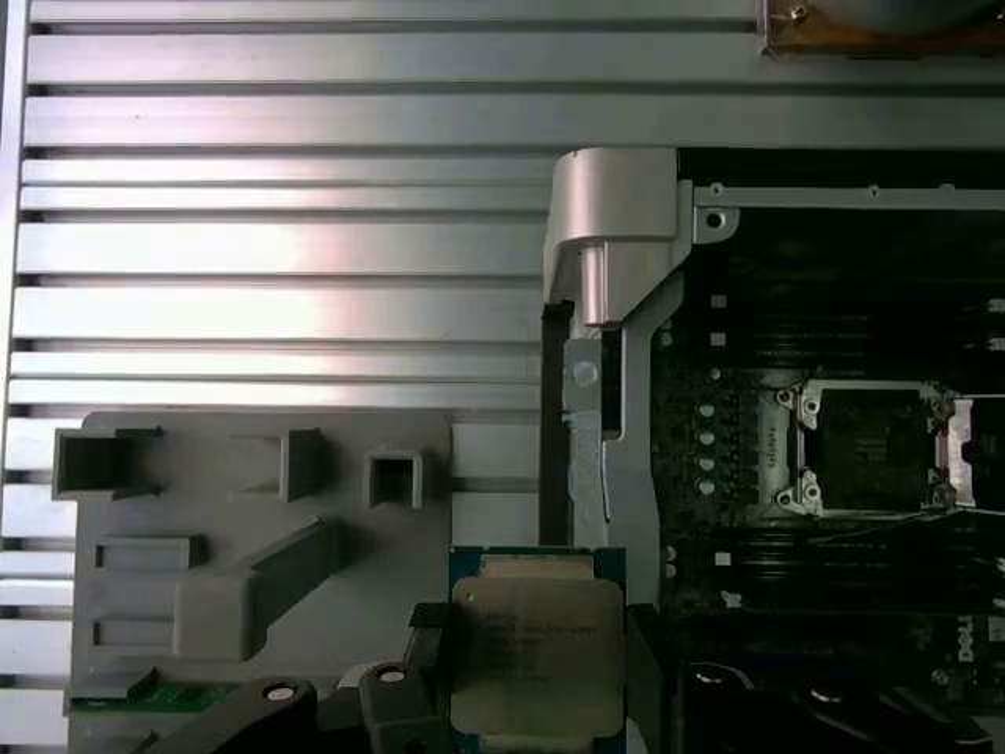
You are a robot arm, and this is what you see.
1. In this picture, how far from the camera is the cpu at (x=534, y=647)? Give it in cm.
About 15.2 centimetres
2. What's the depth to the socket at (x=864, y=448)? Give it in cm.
About 33.6 centimetres
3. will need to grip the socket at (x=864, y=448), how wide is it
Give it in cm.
About 7.4 centimetres
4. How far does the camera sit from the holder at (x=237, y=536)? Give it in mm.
About 358 millimetres
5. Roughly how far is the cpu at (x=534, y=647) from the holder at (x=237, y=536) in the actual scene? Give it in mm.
About 262 millimetres
